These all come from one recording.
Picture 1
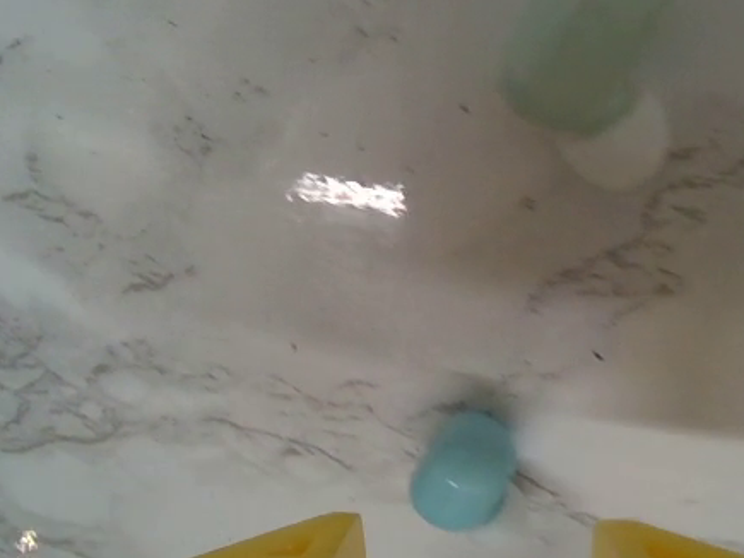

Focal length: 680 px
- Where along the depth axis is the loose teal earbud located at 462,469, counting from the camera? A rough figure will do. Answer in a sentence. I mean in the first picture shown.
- The range from the camera to the loose teal earbud located at 462,469 is 105 millimetres.
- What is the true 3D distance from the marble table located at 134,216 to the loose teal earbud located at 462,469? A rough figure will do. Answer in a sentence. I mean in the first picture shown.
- The estimated distance from the loose teal earbud located at 462,469 to the marble table located at 134,216 is 66 millimetres.
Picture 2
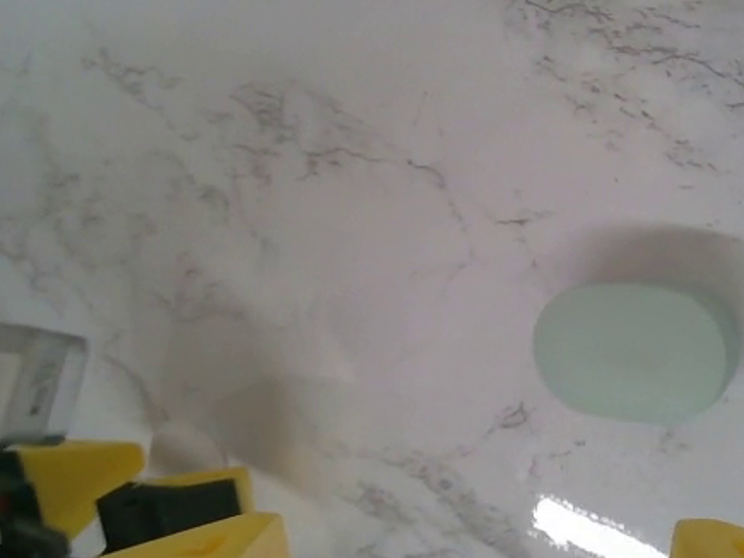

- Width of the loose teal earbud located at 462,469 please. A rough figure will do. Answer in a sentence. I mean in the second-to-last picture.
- The estimated width of the loose teal earbud located at 462,469 is 15 millimetres.
